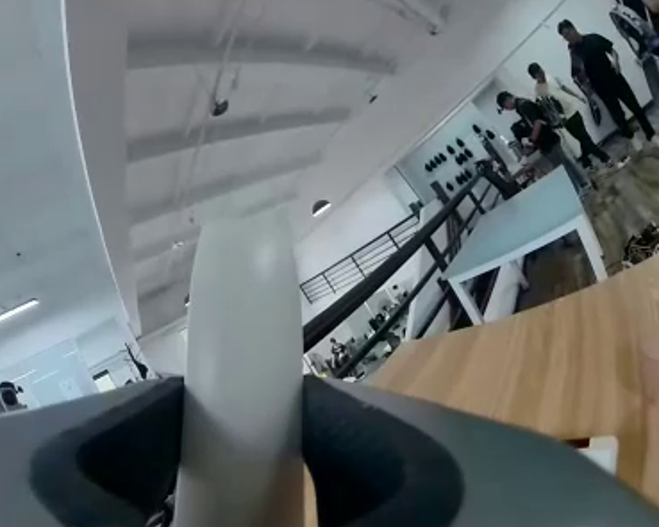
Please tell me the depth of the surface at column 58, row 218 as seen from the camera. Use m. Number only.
2.49
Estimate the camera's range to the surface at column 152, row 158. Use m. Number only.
2.94
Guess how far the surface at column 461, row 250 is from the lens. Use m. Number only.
1.81
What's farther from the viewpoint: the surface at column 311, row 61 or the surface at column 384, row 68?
surface at column 384, row 68
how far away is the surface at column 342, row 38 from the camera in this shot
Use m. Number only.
3.34
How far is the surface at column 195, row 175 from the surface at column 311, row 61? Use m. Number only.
2.67
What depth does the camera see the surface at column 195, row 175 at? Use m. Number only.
4.14
